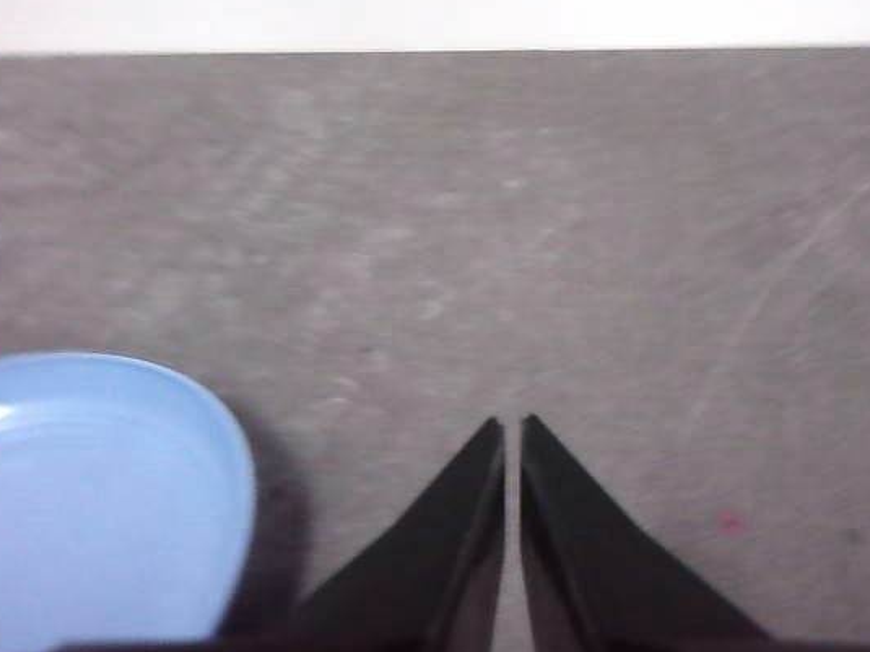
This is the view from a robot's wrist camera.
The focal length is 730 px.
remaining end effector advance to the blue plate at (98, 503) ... 11 centimetres.
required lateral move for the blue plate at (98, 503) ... Left.
